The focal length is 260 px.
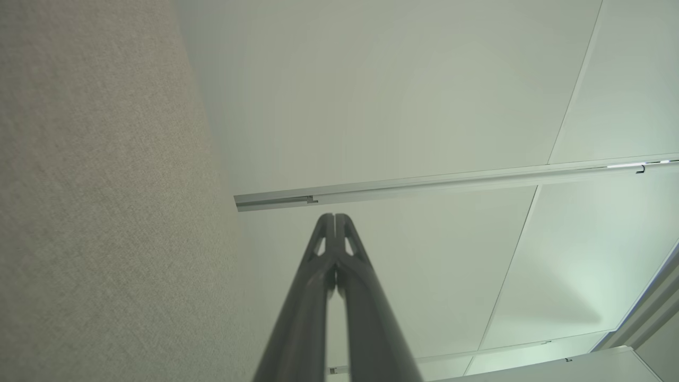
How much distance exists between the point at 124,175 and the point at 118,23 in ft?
0.44

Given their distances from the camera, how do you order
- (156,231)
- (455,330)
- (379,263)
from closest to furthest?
(156,231) < (379,263) < (455,330)

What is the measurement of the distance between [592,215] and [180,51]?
149.4 cm

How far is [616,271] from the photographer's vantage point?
127.3 cm

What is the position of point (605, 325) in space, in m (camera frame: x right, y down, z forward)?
(1.624, 0.767, 1.483)

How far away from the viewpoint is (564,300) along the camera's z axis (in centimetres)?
134.2

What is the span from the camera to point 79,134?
0.533 ft

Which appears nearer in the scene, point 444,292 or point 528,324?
point 444,292

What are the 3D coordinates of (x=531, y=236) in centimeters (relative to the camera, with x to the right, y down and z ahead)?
(80.7, 15.1, 107.0)

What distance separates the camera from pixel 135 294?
19.5 cm

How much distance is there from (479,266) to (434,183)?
502 millimetres

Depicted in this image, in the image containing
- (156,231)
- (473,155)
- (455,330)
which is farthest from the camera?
(455,330)

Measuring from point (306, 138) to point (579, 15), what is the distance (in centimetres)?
81.7

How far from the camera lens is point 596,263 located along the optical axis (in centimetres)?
121.9

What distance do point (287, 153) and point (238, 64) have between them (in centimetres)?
25.4

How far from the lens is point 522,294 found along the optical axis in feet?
4.15

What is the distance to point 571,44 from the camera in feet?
2.28

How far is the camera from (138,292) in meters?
0.20

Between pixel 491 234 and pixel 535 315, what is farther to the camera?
pixel 535 315

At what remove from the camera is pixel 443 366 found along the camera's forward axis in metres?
1.50

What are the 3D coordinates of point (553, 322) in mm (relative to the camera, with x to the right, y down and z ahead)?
(1237, 712, 1444)

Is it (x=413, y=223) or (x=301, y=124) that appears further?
(x=413, y=223)

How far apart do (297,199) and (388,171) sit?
1.009 feet
